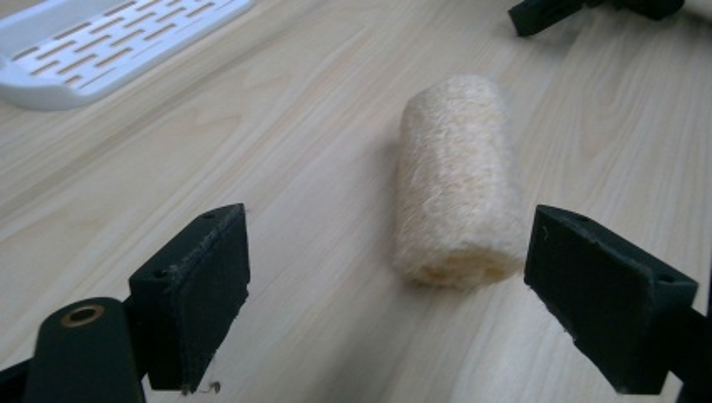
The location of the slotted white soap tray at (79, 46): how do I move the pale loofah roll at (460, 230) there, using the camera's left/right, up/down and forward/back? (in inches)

7.6 in left, 3.9 in up, 3.5 in forward

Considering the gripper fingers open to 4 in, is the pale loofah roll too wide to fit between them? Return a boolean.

False

